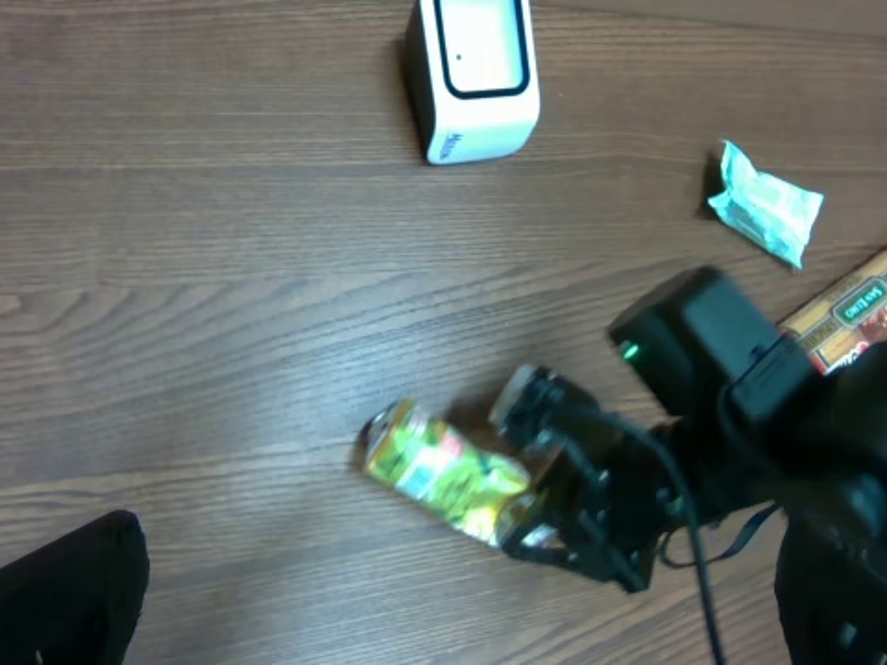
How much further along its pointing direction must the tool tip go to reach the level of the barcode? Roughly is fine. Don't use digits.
Twenty-five centimetres.
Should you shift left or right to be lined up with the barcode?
Left.
